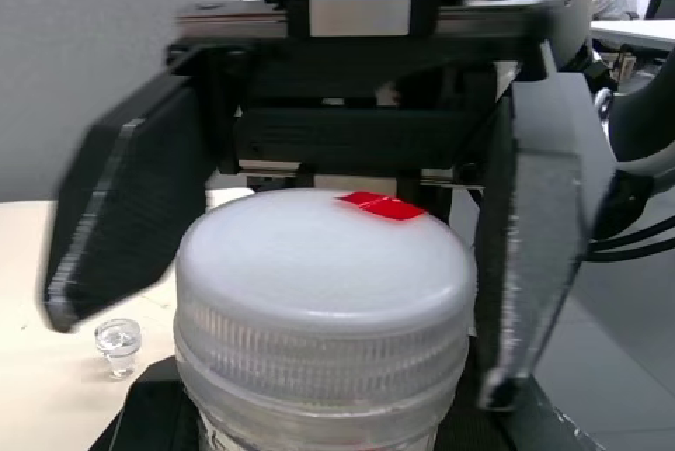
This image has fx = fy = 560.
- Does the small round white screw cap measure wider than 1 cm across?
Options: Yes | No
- Yes
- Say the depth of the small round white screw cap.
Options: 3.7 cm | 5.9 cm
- 5.9 cm
